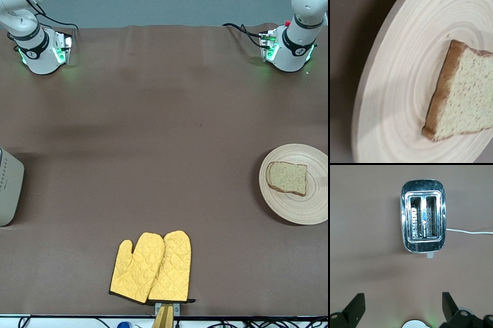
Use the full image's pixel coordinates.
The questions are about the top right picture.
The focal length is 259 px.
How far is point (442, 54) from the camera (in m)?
0.286
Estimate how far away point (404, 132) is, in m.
0.278
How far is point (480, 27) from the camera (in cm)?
31.4
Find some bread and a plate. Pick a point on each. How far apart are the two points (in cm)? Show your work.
Bread: at (474, 92), depth ≈ 32.6 cm
Plate: at (420, 72), depth ≈ 27.0 cm
Offset in the image plane ≈ 7.3 cm
Depth offset = 32.6 − 27.0 = 5.6 cm
Straight-line distance = √(offset in the image plane² + depth offset²) = √(7.3² + 5.6²) = 9.2 cm
